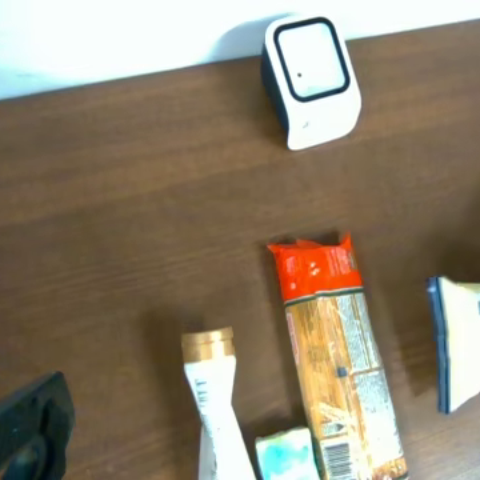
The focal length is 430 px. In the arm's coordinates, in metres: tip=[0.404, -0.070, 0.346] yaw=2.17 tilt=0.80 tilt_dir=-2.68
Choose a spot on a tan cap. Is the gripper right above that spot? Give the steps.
Tan cap: pixel (208, 346)
Going straight down, the gripper lands at: (236, 390)
Offset right in the image ≈ -0.028 m
Offset up in the image ≈ 0.037 m
Image right, in the arm's axes = (cos(yaw), sin(yaw)) = (cos(2.17), sin(2.17)) = (-0.564, 0.826)
Image up, in the arm's axes = (-sin(yaw), cos(yaw)) = (-0.826, -0.564)
Move = offset right × image right + offset up × image up = -0.028 × (-0.564, 0.826) + 0.037 × (-0.826, -0.564) = (-0.015, -0.044) m
Target = tip + move = (0.404, -0.070) + (-0.015, -0.044) = (0.389, -0.114) m
Distance to move = √((-0.015)² + (-0.044)²) = 0.046 m
Lined up (within 0.02 m)? 0.046 ≥ 0.02, so no
